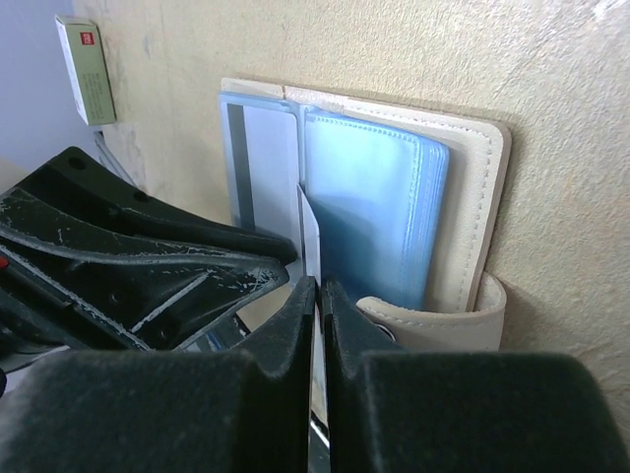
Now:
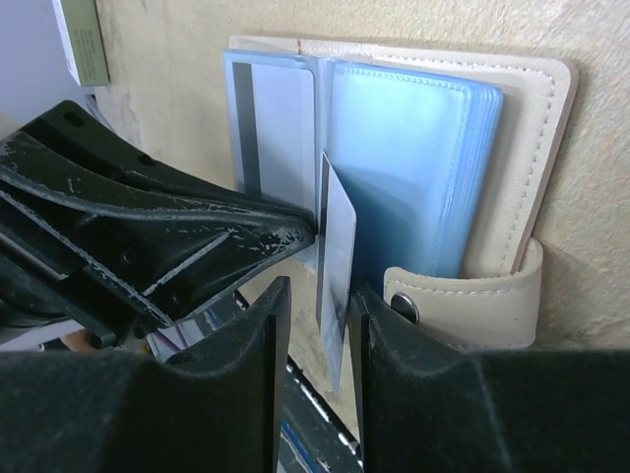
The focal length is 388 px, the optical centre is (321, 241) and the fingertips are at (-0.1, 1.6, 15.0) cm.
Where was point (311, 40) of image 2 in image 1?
[294, 87]
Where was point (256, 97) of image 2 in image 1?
[248, 135]
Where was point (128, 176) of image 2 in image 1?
[124, 213]
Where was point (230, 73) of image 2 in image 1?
[225, 113]
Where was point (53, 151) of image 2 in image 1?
[46, 203]
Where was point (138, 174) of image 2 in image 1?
[133, 211]
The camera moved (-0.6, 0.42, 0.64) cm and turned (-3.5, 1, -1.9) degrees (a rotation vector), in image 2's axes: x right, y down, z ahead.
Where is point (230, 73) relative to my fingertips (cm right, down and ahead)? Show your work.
Match in image 1: (225, 113)
Lens distortion: small, but the shift is too small to rely on once the turn is undone
Depth by eye ~ 18.3 cm
Right of the camera = (x - centre x) * depth / focal length = (230 - 321) * 18.3 / 388 = -4.3 cm
Down from the camera = (y - centre y) * depth / focal length = (73 - 241) * 18.3 / 388 = -7.9 cm
Offset = (right, down, depth) - fingertips = (-4.3, -7.9, 18.3) - (-0.1, 1.6, 15.0) = (-4.2, -9.5, 3.3) cm
Between the fingers? no
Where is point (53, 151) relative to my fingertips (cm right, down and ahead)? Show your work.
Match in image 1: (46, 203)
Lens distortion: too large to triangulate
Depth by eye ~ 14.6 cm
Right of the camera ~ -10.2 cm
Down from the camera ~ -3.5 cm
Offset = (right, down, depth) - fingertips = (-10.2, -3.5, 14.6) - (-0.1, 1.6, 15.0) = (-10.1, -5.1, -0.4) cm
Between the fingers? no
